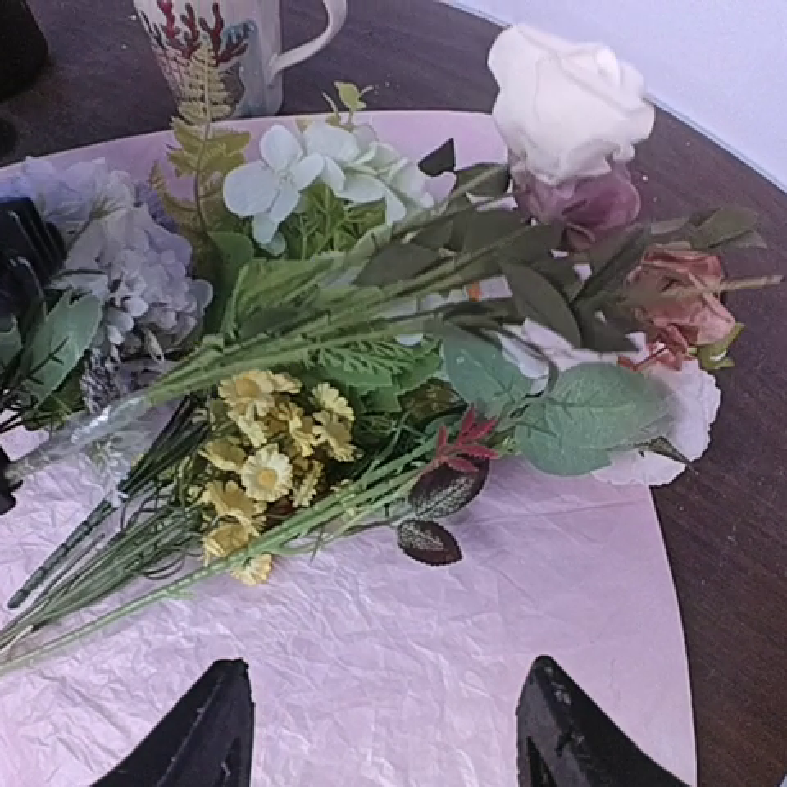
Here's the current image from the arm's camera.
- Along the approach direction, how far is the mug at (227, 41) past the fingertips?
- 26.4 cm forward.
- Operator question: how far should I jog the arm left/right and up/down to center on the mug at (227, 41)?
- The offset is 8.8 cm left and 16.2 cm up.
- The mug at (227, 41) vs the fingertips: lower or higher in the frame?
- The mug at (227, 41) is higher in the frame.
